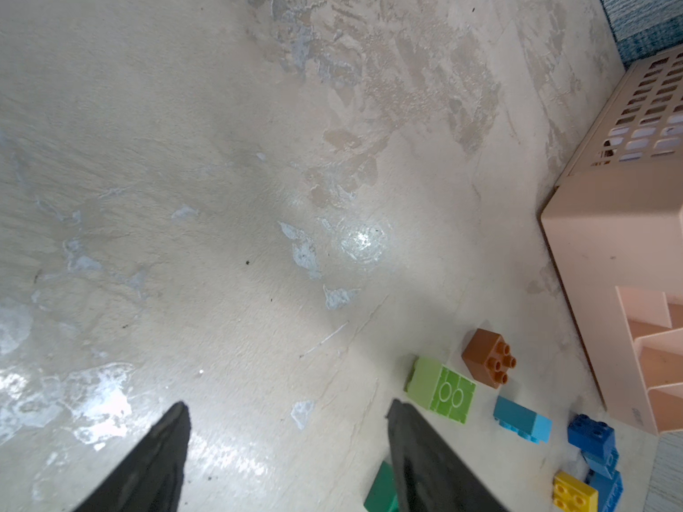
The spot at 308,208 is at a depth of 17.7 centimetres.
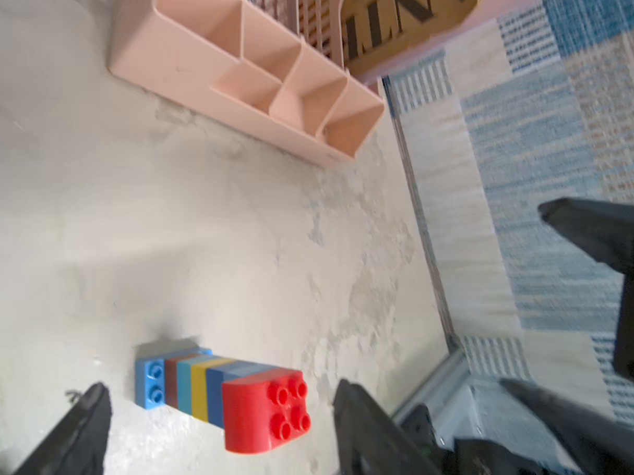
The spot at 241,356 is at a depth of 34.7 centimetres.
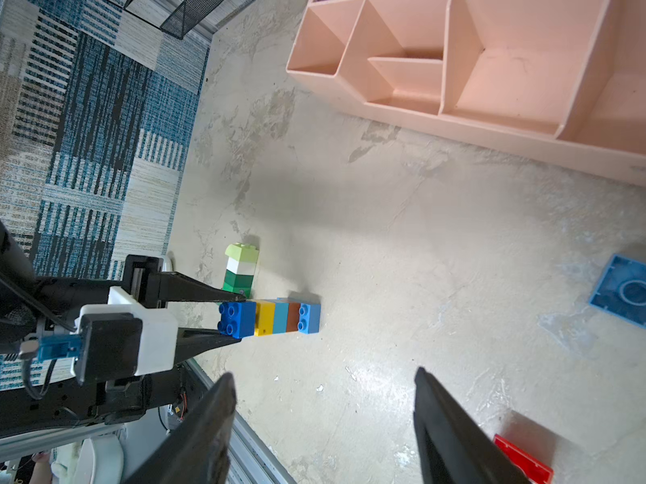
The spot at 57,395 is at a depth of 38.9 centimetres.
